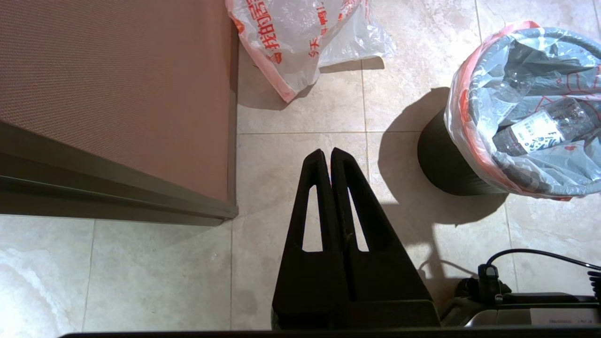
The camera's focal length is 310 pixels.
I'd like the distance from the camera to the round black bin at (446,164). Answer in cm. 58.6
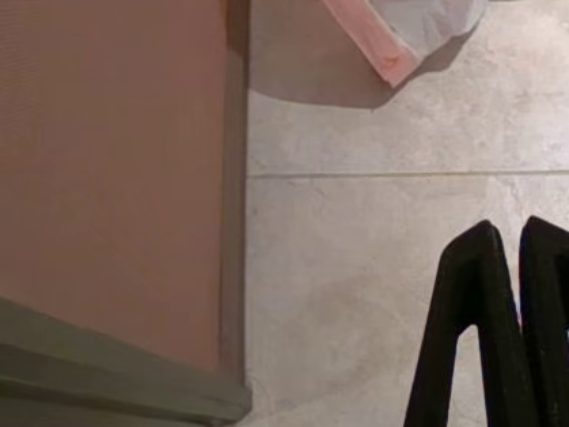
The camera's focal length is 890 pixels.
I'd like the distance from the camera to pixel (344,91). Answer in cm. 77.0
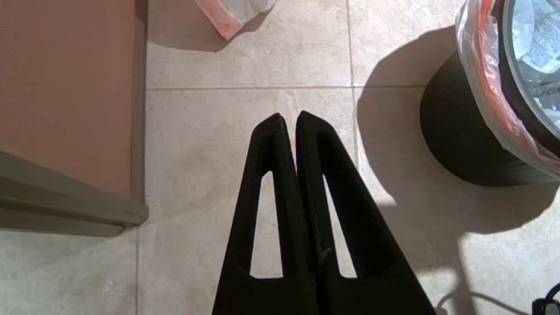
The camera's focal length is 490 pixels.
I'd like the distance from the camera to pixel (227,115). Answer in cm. 72.7
